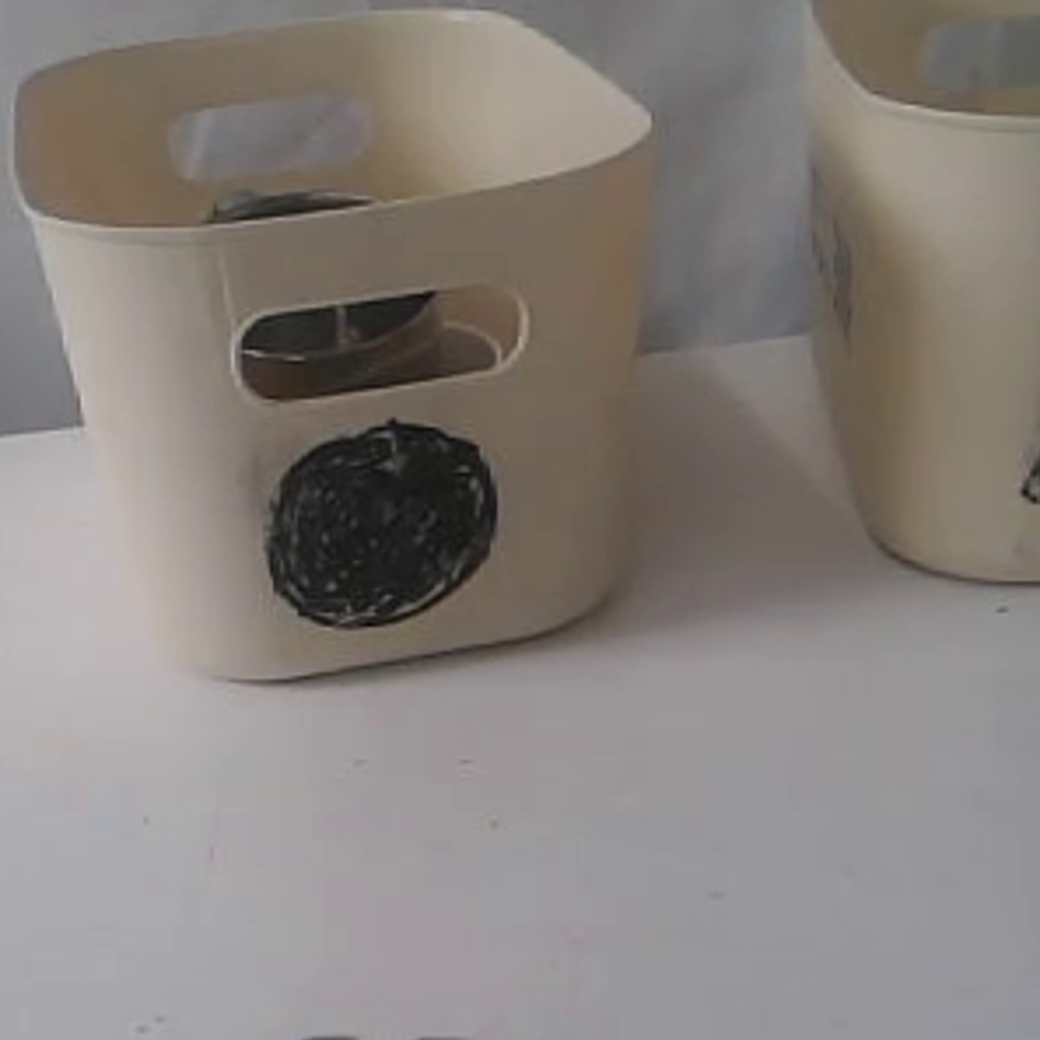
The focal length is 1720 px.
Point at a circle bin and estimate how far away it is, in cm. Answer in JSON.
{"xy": [316, 523], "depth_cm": 48.7}
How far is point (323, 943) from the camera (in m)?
0.420
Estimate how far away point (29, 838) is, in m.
0.470
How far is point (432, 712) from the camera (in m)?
0.506
